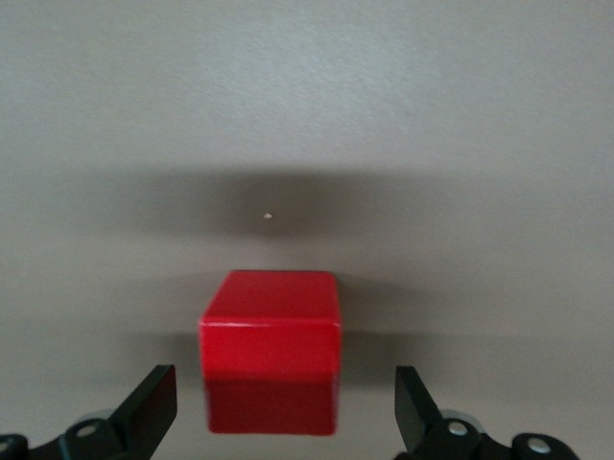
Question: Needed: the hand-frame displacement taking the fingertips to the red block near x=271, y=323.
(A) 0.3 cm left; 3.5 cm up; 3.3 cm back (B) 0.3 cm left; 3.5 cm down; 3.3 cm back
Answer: A

